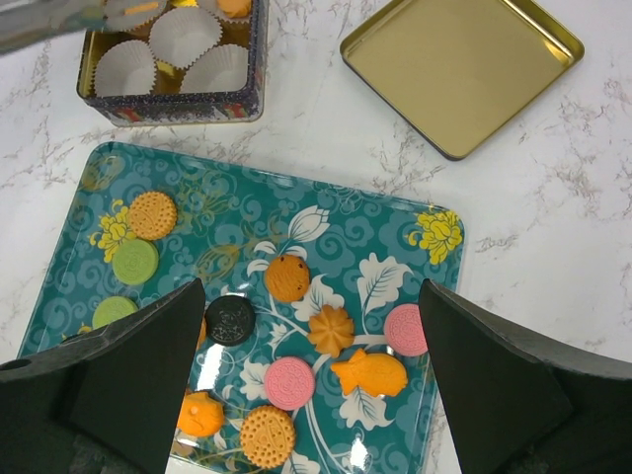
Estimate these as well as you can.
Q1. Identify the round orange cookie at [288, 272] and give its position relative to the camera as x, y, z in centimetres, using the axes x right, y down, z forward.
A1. (-2.3, 3.1, 35.1)

